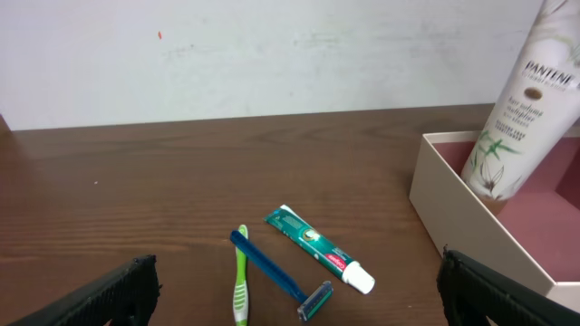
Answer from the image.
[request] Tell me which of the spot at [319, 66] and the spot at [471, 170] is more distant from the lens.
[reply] the spot at [319, 66]
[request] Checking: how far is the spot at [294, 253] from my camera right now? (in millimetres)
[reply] approximately 308 millimeters
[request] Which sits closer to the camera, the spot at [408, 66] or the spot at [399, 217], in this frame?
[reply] the spot at [399, 217]
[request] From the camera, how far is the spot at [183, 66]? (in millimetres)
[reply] approximately 552 millimeters
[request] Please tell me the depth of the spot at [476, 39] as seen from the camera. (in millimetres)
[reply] approximately 552 millimeters
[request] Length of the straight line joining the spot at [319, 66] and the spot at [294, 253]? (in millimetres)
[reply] approximately 383 millimeters
